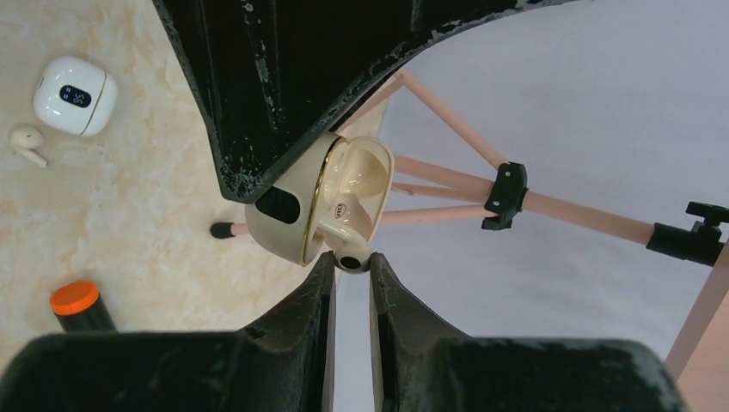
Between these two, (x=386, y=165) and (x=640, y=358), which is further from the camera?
(x=386, y=165)

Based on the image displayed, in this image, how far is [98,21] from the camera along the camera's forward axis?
0.279 m

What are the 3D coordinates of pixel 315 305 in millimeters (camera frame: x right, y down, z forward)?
(-12, 23, 89)

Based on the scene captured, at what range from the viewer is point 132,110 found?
1.046 ft

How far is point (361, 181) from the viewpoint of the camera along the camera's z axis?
0.146 metres

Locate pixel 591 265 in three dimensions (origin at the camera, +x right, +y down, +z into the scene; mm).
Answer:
(341, 86, 553)

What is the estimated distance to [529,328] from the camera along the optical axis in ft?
1.949

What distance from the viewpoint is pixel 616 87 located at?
529 millimetres

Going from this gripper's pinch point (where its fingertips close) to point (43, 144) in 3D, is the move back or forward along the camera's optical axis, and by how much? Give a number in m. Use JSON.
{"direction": "forward", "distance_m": 0.125}

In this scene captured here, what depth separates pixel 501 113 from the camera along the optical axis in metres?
0.604

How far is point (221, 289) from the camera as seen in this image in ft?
1.541

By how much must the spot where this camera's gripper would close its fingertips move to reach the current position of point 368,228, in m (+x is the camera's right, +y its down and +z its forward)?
(0.005, -0.012, 0.002)

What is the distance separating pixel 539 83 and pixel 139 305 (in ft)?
2.023

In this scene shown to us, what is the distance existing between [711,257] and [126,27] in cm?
49.9

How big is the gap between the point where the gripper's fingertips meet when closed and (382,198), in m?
0.027

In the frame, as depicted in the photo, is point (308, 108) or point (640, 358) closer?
point (640, 358)

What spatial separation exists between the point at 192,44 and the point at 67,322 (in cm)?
31.7

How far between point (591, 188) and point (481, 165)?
165 mm

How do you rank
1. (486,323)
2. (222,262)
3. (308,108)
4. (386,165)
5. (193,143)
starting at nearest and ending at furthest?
(308,108), (386,165), (193,143), (222,262), (486,323)

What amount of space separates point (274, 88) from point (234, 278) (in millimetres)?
426

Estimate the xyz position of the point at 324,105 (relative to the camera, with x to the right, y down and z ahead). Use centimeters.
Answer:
(-1.1, -2.8, 10.1)

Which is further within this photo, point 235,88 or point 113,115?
point 113,115

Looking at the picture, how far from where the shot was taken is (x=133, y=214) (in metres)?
0.348

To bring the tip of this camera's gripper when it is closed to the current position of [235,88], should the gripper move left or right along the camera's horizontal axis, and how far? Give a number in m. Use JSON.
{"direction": "left", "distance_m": 0.033}

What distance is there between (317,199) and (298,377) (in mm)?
83

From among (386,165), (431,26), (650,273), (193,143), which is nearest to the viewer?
(431,26)

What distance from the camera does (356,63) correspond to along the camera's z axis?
0.092 m
